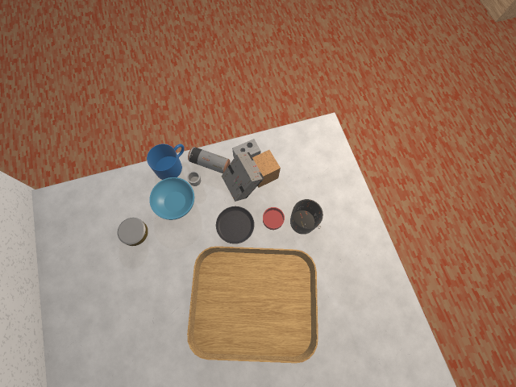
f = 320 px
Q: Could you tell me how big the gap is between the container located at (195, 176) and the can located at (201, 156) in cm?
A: 2.9
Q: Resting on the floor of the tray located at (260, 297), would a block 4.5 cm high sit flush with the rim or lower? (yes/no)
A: yes
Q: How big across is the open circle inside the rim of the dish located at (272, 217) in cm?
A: 6.5
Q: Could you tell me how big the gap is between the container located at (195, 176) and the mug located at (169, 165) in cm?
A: 3.6
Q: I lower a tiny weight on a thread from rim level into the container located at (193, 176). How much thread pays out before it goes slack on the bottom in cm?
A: 3.2
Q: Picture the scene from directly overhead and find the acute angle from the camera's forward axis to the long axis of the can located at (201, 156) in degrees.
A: 73
